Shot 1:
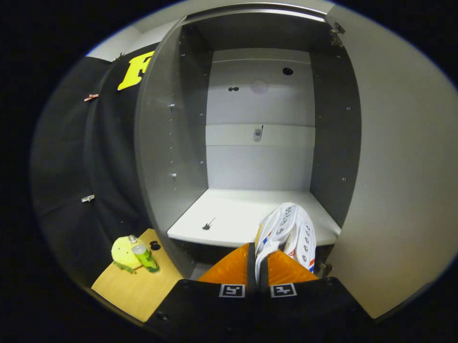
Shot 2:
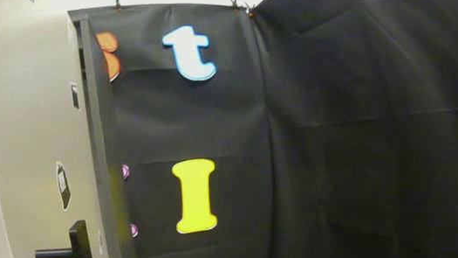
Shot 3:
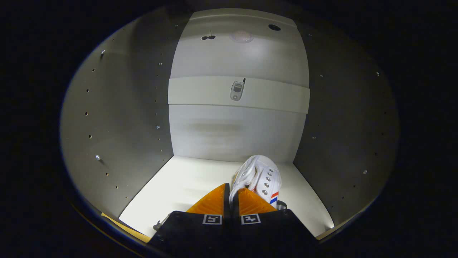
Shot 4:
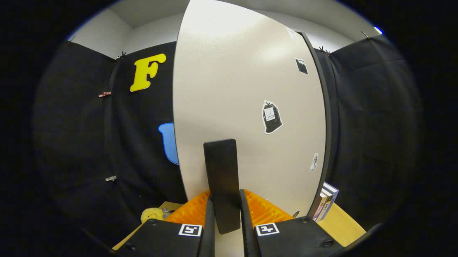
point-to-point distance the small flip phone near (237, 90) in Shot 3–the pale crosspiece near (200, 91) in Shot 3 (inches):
3.2
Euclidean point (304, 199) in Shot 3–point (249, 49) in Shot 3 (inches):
15.1
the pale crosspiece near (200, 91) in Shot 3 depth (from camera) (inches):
9.3
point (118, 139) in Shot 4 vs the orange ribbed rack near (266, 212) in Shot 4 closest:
orange ribbed rack near (266, 212) in Shot 4
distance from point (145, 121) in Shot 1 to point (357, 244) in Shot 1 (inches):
17.1
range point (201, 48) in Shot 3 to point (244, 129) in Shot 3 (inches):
10.0
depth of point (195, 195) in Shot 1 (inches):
17.3
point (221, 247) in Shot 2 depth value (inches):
40.1
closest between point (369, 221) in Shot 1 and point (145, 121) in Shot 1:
point (369, 221) in Shot 1
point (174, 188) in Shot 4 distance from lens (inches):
29.7
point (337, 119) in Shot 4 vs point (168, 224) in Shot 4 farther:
point (337, 119) in Shot 4
